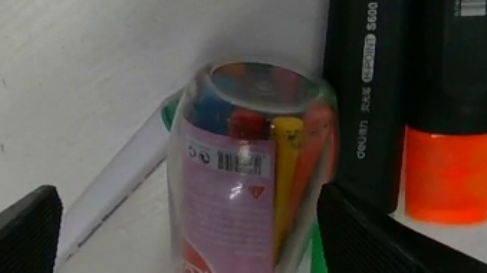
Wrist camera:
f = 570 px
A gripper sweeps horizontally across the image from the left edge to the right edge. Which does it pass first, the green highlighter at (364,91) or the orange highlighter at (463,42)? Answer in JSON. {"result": "the green highlighter"}
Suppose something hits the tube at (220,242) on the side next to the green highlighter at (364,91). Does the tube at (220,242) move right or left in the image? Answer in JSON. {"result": "left"}
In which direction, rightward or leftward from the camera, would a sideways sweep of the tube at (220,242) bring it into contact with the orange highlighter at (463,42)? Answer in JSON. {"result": "rightward"}
